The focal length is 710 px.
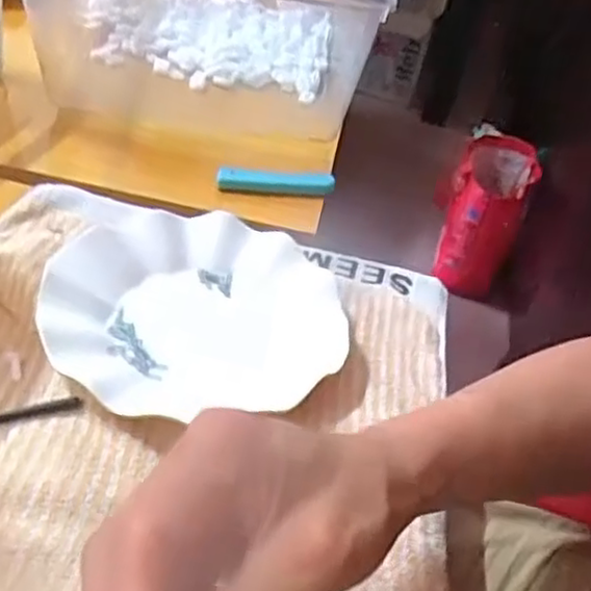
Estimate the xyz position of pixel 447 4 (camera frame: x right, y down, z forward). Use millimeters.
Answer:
(365, -695, 1725)

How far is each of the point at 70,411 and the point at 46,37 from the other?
453 millimetres

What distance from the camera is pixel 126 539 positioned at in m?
0.22

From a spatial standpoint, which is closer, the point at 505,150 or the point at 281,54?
the point at 281,54

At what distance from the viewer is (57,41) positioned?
27.83 inches

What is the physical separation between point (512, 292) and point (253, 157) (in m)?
0.82

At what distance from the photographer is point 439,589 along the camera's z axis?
347 millimetres

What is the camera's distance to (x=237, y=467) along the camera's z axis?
0.23 m

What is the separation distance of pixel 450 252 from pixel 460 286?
0.256ft

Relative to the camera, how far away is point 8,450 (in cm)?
37.1

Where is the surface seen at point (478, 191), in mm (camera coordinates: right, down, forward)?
(321, -182, 1260)

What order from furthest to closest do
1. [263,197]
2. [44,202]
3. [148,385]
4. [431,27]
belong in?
[431,27] > [263,197] > [44,202] > [148,385]

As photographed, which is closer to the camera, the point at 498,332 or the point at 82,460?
the point at 82,460

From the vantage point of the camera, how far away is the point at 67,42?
0.71m

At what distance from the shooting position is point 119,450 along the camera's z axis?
1.241 ft

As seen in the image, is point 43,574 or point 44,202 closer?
point 43,574

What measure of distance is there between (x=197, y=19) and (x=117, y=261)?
1.396ft

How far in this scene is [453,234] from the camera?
1.31 meters

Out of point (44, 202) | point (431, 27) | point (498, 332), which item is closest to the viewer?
point (44, 202)

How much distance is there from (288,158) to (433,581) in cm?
42.0

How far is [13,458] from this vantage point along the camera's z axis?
368 millimetres

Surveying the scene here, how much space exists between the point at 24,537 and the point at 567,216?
3.645 ft

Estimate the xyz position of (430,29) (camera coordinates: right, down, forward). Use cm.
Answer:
(33.4, -65.7, 178.3)
